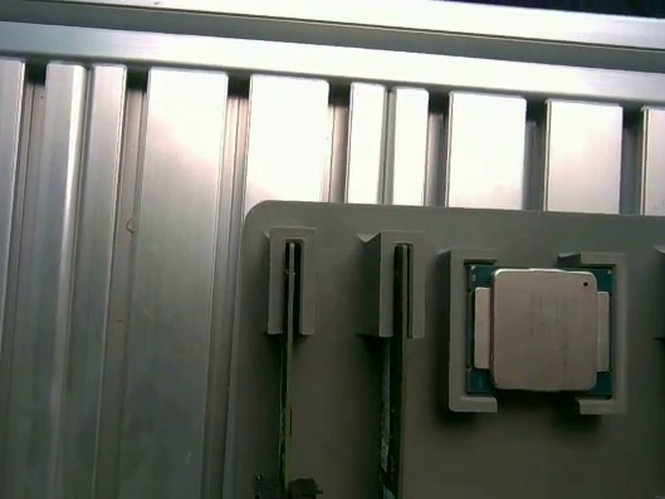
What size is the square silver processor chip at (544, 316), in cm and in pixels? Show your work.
Real span ≈ 4.2 cm
Opposite edges: (544, 269), (544, 391)
Span in the image = 391 − 269 = 122 px
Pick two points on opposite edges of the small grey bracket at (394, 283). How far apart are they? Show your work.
Real span ≈ 3.4 cm
Opposite edges: (393, 335), (396, 231)
Span in the image = √((396 − 393)² + (335 − 231)²) = 104 px
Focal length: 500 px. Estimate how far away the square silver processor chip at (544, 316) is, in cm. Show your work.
Distance from the camera = focal length × real span ÷ span in the image = 500 × 4.2 ÷ 122 = 17.2 cm
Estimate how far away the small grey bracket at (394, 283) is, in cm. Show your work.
Distance from the camera = focal length × real span ÷ span in the image = 500 × 3.4 ÷ 104 = 16.3 cm
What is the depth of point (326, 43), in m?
0.195
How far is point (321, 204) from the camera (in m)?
0.184
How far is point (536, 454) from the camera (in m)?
0.180
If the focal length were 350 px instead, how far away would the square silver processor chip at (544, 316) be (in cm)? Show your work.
Distance from the camera = focal length × real span ÷ span in the image = 350 × 4.2 ÷ 122 = 12.0 cm
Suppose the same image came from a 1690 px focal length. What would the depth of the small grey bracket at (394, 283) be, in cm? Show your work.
Distance from the camera = focal length × real span ÷ span in the image = 1690 × 3.4 ÷ 104 = 55.2 cm
